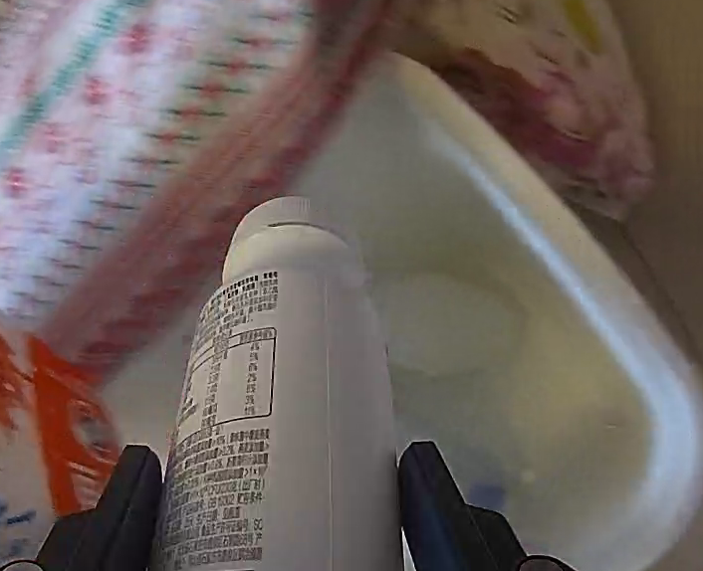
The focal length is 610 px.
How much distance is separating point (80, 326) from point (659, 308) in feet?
1.23

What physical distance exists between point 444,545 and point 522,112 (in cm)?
23.3

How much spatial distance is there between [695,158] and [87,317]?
0.42 meters

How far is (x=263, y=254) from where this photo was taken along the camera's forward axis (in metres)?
0.15

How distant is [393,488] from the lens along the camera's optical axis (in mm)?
112

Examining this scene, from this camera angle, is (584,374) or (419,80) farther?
(584,374)

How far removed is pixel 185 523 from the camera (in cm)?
9.7

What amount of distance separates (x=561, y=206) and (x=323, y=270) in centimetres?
9.1

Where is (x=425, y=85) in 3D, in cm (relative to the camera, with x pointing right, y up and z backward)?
(2.9, 7.4, -21.9)

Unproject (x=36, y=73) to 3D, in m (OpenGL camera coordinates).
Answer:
(-0.144, 0.101, -0.247)

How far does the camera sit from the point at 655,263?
16.11 inches

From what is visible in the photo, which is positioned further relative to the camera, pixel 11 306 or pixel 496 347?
pixel 496 347

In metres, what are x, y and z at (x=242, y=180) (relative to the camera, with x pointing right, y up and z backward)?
(-0.036, 0.035, -0.199)

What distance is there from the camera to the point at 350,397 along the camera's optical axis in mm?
119

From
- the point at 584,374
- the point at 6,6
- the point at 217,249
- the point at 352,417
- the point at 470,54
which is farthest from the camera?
the point at 584,374

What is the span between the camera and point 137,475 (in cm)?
10.3

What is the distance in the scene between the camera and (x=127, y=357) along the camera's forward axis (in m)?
0.24

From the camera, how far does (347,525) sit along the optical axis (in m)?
0.10

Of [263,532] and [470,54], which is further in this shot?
[470,54]

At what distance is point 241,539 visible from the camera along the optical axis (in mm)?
92

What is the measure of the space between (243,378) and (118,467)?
0.03 m

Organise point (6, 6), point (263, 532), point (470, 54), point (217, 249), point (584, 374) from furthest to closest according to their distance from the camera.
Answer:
point (584, 374) > point (6, 6) > point (470, 54) > point (217, 249) > point (263, 532)

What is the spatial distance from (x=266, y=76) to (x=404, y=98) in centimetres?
6.5
